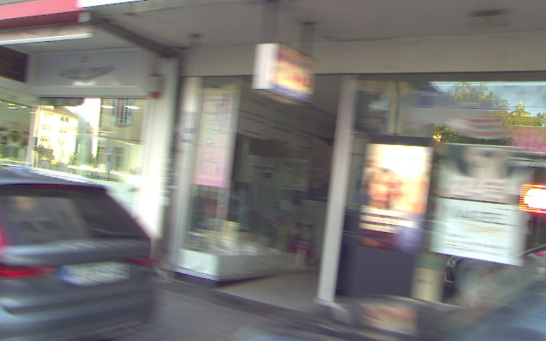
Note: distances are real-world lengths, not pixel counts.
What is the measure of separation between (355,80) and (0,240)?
4547mm

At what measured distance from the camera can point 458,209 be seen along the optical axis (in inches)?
237

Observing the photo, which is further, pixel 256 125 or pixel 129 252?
pixel 256 125

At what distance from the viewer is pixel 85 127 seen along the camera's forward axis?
43.6 feet

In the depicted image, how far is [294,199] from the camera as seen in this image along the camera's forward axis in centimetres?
1236

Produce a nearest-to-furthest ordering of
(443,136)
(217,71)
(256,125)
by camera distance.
(217,71), (256,125), (443,136)

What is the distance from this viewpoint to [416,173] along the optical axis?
6.37 m

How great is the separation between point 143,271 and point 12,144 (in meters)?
9.86

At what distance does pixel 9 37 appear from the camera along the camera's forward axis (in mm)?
8632

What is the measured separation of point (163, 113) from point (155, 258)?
454cm

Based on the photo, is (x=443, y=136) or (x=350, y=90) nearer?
(x=350, y=90)

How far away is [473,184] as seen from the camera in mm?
5948

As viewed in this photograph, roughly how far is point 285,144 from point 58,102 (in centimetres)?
422

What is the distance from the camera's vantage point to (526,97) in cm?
568

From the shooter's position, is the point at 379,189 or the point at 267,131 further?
the point at 267,131

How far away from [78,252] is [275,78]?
9.20 ft

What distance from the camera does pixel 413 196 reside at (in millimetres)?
6329

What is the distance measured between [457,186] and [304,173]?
21.0 feet

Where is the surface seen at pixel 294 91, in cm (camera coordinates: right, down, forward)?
(24, -82, 607)

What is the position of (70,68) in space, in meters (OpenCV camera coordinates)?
(-3.46, -1.68, 9.73)

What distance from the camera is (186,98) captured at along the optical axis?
8359 millimetres

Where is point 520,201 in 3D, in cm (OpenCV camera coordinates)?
(259, 31, 562)

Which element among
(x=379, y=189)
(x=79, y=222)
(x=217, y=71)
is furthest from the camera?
(x=217, y=71)
